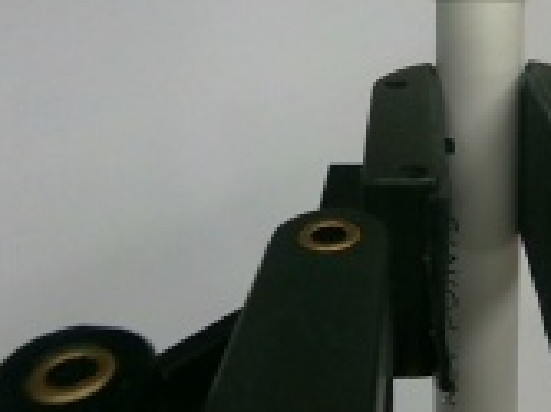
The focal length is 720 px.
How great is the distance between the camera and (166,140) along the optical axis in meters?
0.269

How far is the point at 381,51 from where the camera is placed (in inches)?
11.40

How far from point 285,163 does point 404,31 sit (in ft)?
0.267

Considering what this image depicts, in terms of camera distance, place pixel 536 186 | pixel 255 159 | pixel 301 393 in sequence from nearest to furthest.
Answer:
pixel 301 393 → pixel 536 186 → pixel 255 159

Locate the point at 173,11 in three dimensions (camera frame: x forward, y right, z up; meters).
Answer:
(0.295, -0.039, 0.078)

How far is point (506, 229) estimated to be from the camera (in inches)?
3.67

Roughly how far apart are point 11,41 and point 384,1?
145 mm

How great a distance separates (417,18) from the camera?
298 mm

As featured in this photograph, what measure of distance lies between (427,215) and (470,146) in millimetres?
22

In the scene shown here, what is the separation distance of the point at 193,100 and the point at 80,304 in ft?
0.273

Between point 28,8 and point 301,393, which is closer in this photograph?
point 301,393

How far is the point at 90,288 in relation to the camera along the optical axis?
244mm

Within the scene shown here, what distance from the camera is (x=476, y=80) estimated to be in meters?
0.086

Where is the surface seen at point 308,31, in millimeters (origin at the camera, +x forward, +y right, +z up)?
(293, 14, 71)

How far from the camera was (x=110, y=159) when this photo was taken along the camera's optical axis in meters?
0.265

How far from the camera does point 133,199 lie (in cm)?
25.8

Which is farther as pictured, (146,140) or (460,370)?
(146,140)

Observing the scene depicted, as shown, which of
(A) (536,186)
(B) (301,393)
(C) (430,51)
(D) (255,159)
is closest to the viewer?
(B) (301,393)

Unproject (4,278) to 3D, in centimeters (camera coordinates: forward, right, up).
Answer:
(24.5, -8.1, -2.2)

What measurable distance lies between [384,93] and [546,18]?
24.7 centimetres

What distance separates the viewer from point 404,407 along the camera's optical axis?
228 mm

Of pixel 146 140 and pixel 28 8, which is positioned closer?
pixel 146 140

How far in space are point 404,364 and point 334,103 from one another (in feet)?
0.675
